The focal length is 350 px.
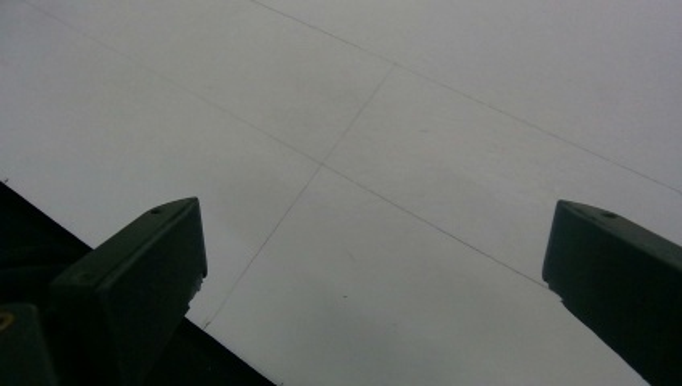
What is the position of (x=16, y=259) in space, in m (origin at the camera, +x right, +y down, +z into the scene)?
(-0.172, 0.036, 0.185)

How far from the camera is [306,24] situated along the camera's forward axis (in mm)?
256

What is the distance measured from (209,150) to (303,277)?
0.098 meters

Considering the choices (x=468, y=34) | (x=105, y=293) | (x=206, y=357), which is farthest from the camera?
(x=468, y=34)

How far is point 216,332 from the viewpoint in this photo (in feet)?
0.569

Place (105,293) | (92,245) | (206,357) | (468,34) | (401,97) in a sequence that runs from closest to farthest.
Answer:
(105,293)
(206,357)
(92,245)
(401,97)
(468,34)

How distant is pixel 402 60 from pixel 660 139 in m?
0.168

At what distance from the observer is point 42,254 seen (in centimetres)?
18.7

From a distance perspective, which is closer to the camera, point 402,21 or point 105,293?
point 105,293

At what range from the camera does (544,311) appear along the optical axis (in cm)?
17.6

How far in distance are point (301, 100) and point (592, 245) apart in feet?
0.609

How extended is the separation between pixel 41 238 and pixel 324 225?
156mm

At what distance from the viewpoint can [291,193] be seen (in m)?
0.202

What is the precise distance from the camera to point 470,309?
0.177m

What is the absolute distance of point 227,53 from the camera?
24.5 cm

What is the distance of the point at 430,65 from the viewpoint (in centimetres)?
24.0

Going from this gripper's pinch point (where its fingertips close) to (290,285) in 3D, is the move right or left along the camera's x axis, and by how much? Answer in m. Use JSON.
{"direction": "left", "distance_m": 0.035}

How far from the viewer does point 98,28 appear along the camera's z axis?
25.6cm

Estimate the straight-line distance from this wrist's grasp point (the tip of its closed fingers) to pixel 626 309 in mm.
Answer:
67

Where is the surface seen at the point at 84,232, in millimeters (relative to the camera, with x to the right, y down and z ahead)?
(-143, 22, 194)

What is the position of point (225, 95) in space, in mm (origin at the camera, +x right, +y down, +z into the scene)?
(-76, -64, 231)

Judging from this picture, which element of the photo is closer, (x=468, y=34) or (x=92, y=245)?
(x=92, y=245)

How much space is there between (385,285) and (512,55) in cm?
18.4

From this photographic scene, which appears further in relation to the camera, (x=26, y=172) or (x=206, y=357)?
(x=26, y=172)

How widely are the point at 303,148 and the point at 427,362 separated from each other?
0.135m

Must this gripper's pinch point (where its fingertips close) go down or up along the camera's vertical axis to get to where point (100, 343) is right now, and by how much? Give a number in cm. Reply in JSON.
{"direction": "down", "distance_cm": 1.8}

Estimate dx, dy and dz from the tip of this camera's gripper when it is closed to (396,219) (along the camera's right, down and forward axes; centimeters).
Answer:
(2.3, 0.9, 8.3)
